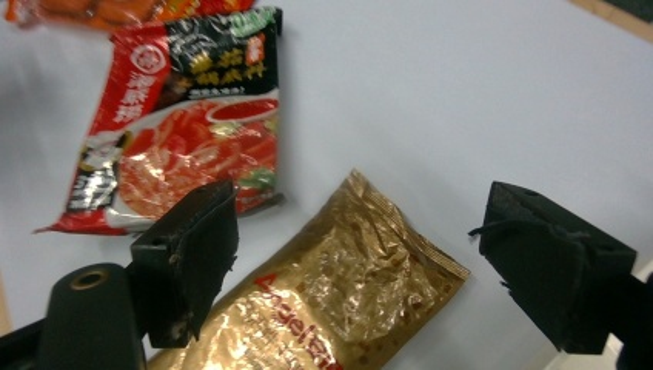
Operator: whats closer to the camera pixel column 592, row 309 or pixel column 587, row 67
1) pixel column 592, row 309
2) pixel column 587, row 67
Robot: 1
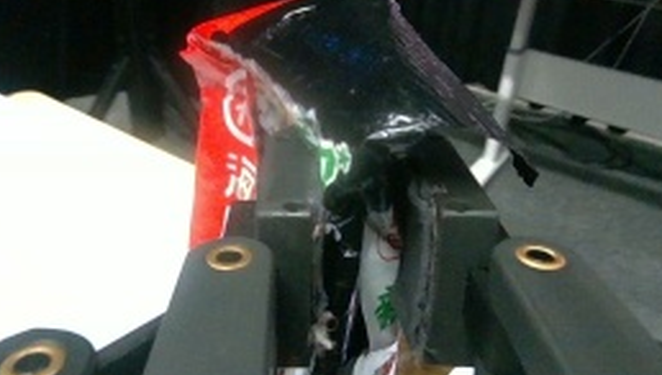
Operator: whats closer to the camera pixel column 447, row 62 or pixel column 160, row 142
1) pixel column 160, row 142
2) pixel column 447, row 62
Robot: 1
